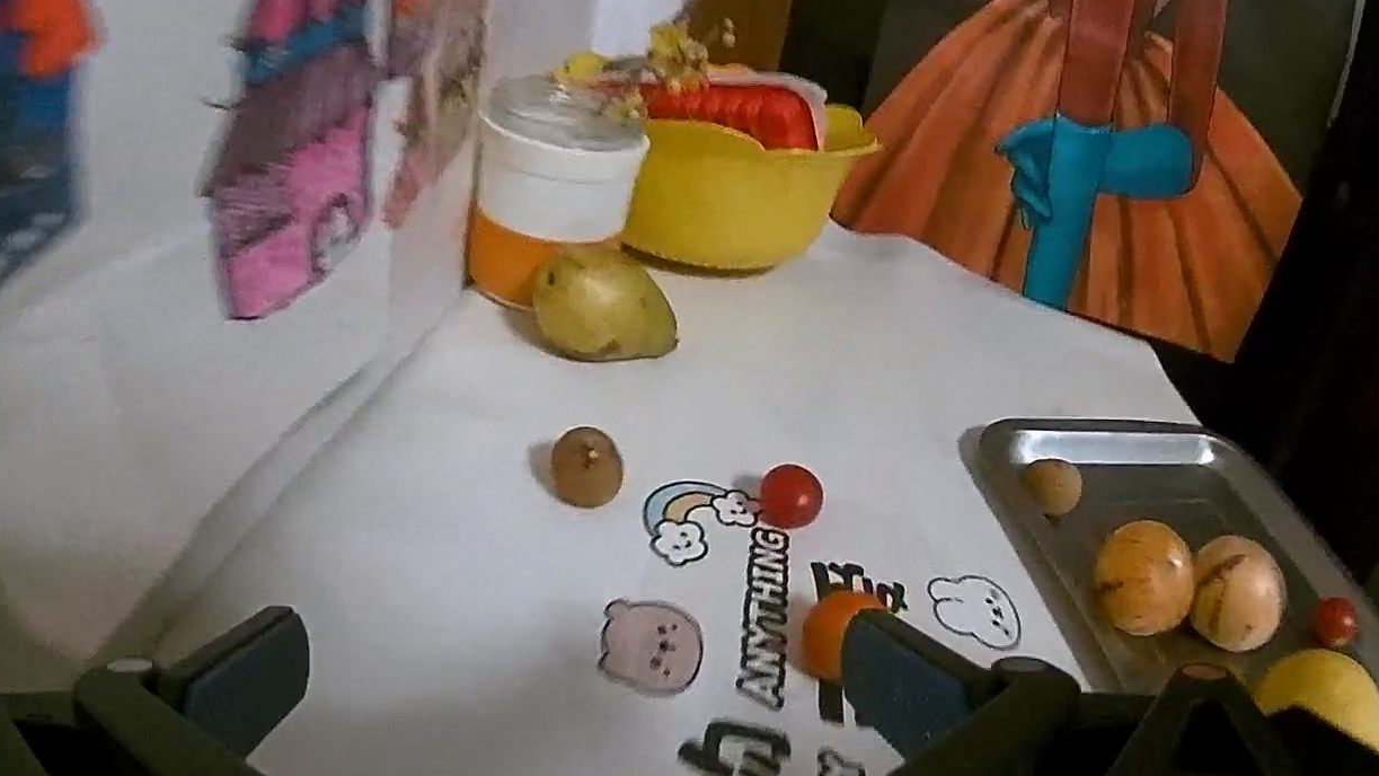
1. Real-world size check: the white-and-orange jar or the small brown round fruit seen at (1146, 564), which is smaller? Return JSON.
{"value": "small brown round fruit"}
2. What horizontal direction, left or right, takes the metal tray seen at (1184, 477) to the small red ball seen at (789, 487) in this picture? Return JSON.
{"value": "left"}
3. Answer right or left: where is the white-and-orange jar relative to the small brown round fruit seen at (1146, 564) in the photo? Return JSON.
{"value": "left"}
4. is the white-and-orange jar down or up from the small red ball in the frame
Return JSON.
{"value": "up"}
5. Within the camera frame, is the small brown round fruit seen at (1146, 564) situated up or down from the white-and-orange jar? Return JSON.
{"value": "down"}
